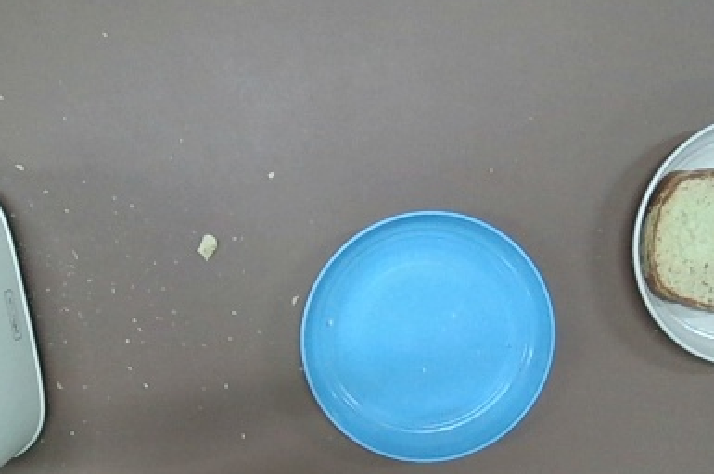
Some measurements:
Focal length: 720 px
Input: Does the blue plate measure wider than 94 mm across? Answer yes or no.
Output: yes
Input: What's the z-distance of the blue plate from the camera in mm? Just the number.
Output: 579
